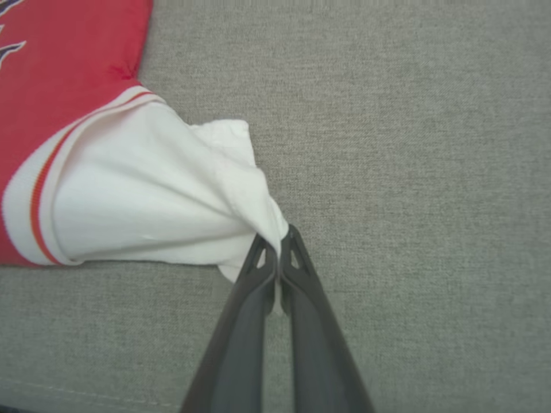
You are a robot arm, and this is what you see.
The estimated depth of the surface at (376, 303) from the camera is 5 inches.
The distance between the lens and the surface at (40, 344) is 5 inches.
The real-world distance between the surface at (542, 114) and the surface at (429, 267) is approximately 4 inches.
